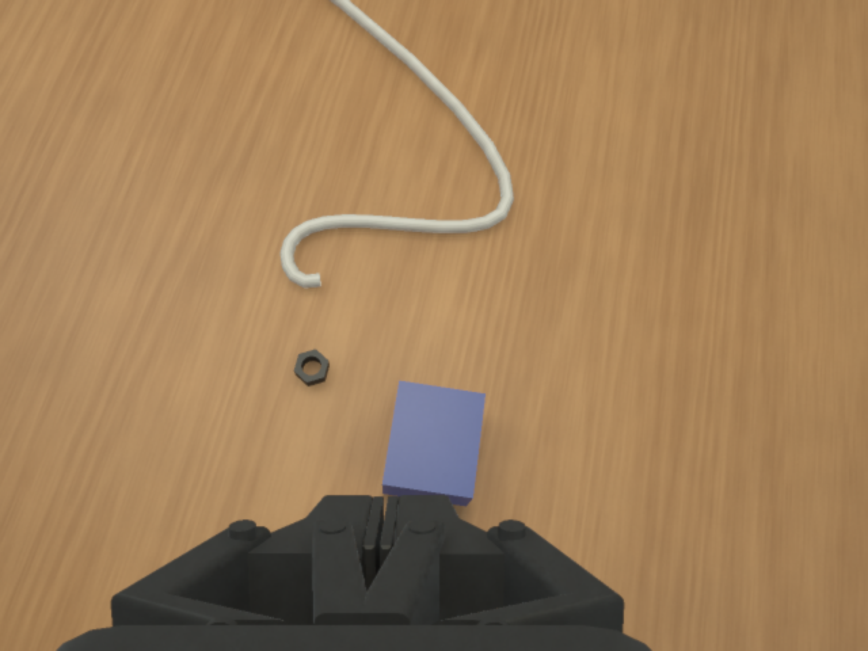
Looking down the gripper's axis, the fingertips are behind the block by 13 centimetres.
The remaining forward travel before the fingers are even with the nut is 16 centimetres.
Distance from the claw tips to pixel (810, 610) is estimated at 22 centimetres.
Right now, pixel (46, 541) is 20 centimetres from the gripper tips.
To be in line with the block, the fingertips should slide 1 centimetre right.
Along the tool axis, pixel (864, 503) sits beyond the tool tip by 15 centimetres.
